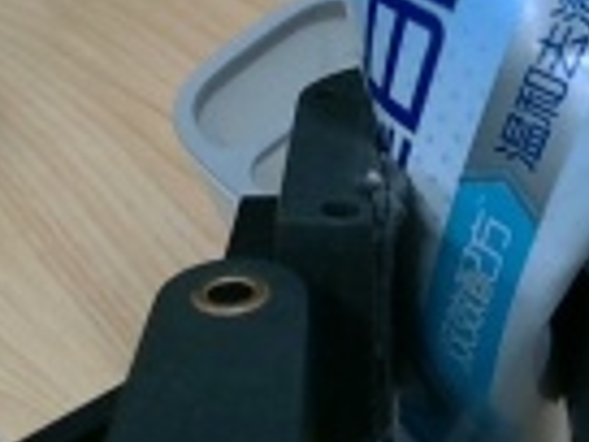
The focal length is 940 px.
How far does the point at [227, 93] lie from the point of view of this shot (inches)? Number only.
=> 11.1
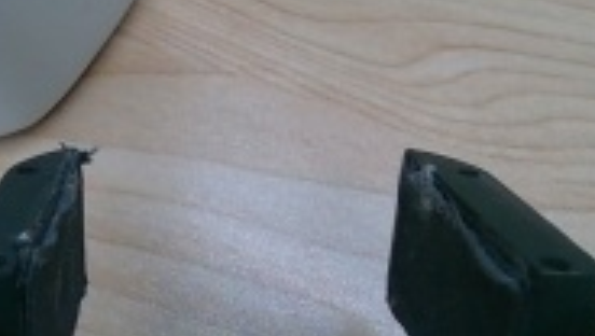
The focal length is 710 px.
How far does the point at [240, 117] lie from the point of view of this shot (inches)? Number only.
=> 5.7
